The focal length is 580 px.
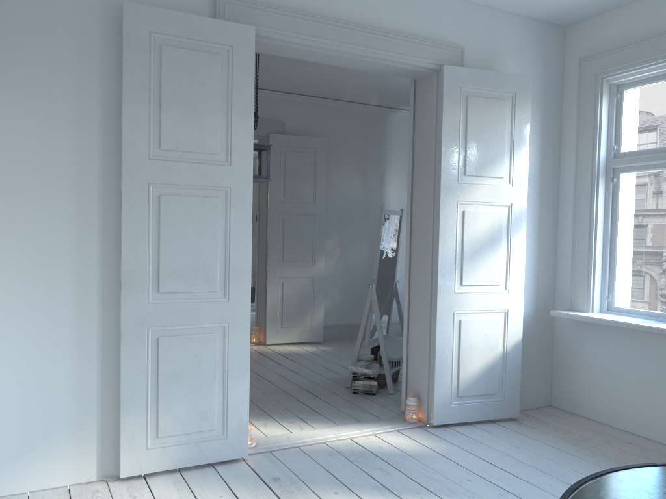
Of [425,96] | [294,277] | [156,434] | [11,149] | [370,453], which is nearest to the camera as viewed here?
[11,149]

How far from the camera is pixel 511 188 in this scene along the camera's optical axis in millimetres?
3868

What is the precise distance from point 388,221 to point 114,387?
260 cm

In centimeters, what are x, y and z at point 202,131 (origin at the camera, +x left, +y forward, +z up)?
(67, 296, 66)

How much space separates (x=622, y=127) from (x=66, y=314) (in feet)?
11.8

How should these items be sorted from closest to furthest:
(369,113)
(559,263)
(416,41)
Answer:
(416,41) → (559,263) → (369,113)

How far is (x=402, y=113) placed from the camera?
710 centimetres

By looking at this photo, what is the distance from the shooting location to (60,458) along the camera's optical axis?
110 inches

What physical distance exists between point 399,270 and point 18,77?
5.28 meters

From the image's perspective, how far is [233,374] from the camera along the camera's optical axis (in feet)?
10.2

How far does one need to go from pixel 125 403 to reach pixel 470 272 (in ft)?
7.36

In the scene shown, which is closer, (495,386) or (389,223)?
(495,386)

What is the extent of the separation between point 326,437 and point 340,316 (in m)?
3.44

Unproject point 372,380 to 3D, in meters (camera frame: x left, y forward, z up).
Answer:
(-0.31, 4.53, -0.95)

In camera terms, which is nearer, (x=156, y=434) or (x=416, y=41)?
(x=156, y=434)

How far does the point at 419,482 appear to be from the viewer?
2.94 meters

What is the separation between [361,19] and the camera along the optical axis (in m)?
3.44

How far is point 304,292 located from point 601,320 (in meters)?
3.51

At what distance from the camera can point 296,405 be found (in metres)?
4.22

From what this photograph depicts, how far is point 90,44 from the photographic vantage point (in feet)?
9.07

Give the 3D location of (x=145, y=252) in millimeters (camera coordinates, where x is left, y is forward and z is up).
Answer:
(930, 2858, 38)

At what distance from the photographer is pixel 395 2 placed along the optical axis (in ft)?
11.6

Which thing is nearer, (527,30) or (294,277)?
(527,30)
